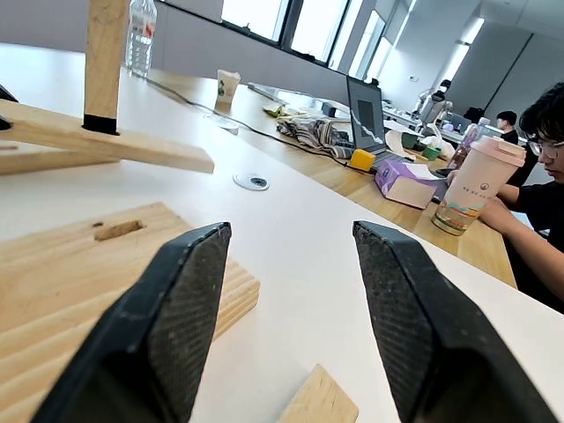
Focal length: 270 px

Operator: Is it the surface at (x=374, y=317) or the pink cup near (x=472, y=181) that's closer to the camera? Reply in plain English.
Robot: That would be the surface at (x=374, y=317).
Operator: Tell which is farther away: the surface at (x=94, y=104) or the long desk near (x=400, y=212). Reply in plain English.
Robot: The long desk near (x=400, y=212) is farther.
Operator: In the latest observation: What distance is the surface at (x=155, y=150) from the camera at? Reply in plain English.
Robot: Approximately 29.1 cm.
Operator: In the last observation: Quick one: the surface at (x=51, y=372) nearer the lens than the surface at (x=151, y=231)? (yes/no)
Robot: yes
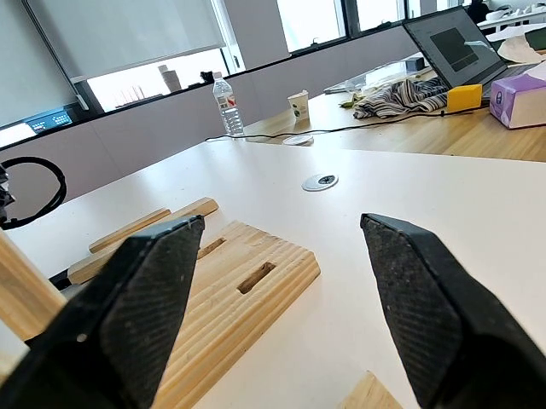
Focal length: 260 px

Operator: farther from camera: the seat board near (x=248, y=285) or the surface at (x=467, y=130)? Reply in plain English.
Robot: It's the surface at (x=467, y=130).
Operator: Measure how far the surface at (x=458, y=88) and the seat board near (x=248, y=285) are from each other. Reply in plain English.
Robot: The distance is about 61.0 cm.
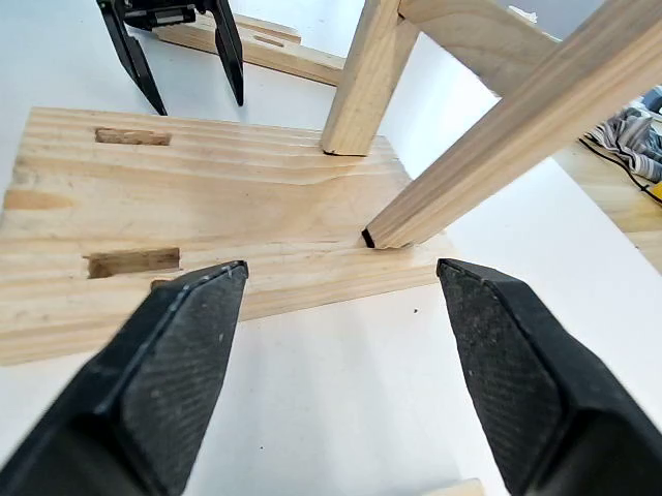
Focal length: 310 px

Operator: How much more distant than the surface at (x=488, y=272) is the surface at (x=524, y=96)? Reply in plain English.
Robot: The surface at (x=524, y=96) sits 3.6 cm further back.
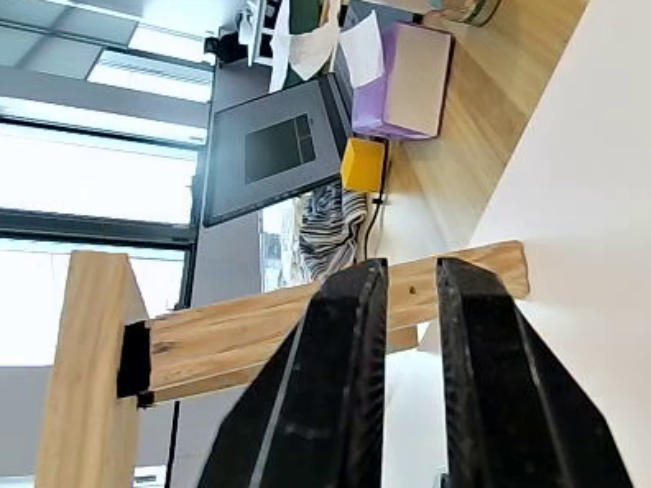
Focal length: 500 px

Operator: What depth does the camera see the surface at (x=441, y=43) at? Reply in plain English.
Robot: Roughly 48.5 cm from the viewpoint.
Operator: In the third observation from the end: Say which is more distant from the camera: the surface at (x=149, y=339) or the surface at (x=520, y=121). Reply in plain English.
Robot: The surface at (x=520, y=121).
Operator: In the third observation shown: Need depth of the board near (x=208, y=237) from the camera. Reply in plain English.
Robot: About 16.9 cm.
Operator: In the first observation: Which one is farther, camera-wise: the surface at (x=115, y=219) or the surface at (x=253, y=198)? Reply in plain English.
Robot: My answer is the surface at (x=253, y=198).
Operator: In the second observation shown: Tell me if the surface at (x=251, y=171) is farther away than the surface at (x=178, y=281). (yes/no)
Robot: yes
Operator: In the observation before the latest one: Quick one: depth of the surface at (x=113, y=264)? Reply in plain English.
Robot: It's 15.2 cm away.
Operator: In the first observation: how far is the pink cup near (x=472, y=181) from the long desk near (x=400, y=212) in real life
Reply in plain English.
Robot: Around 13.8 cm, point to point.
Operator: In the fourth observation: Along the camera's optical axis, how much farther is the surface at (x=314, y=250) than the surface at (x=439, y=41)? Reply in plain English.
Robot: It's 33.0 cm deeper.
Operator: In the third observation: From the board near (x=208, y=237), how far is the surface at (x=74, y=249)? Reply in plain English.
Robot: It's about 5.8 cm.
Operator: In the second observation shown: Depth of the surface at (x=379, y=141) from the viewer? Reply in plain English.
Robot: I'd say 54.0 cm.
